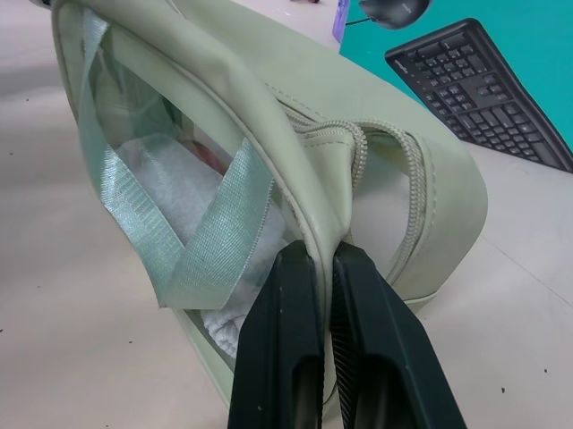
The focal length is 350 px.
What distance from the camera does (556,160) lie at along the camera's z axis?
39.2cm

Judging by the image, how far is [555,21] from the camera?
0.322 meters

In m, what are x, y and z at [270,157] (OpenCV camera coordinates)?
(-0.003, -0.015, 0.092)

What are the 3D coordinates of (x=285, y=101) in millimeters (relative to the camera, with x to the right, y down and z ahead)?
(1, -39, 121)

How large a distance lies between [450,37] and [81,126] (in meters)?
0.352

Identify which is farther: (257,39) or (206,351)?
(206,351)

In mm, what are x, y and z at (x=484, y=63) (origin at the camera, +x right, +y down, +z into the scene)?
(211, -155, 361)

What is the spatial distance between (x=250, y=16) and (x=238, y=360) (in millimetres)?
147

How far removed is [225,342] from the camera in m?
0.177

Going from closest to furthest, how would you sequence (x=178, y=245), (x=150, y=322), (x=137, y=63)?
1. (x=137, y=63)
2. (x=178, y=245)
3. (x=150, y=322)

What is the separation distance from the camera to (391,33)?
0.372m

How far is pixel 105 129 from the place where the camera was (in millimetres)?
201

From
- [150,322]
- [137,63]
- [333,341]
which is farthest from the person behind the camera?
[150,322]

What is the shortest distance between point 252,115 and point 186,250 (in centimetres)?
5.2

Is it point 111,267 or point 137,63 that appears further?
point 111,267

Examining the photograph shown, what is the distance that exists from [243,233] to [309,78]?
0.203ft

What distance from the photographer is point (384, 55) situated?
0.389m

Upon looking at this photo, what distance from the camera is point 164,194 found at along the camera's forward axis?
0.676 ft

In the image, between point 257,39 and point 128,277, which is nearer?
point 257,39

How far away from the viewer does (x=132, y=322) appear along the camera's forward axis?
21.8 centimetres

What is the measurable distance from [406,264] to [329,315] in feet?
0.117

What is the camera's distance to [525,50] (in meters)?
0.342

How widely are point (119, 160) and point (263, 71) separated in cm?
11.3
